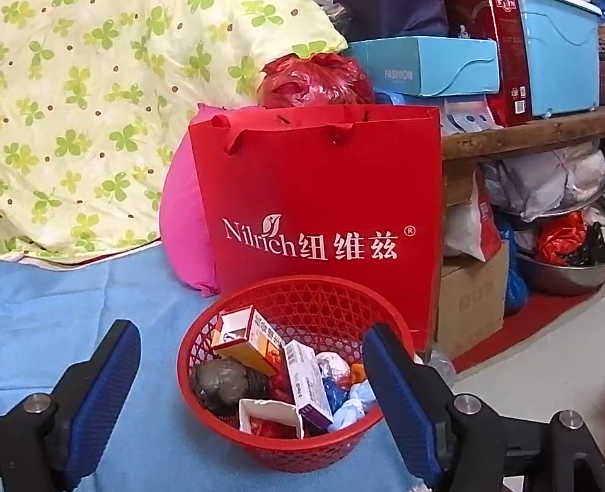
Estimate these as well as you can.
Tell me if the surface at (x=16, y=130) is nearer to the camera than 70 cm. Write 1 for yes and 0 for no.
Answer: 0
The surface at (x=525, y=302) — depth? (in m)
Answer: Its depth is about 1.153 m.
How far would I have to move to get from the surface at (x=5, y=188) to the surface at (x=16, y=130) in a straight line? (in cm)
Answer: ~21.5 cm
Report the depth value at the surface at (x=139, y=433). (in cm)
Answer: Its depth is about 43.8 cm.
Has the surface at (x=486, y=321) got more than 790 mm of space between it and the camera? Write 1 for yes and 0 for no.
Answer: 1
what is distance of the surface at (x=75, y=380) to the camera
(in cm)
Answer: It's about 9.1 cm away.
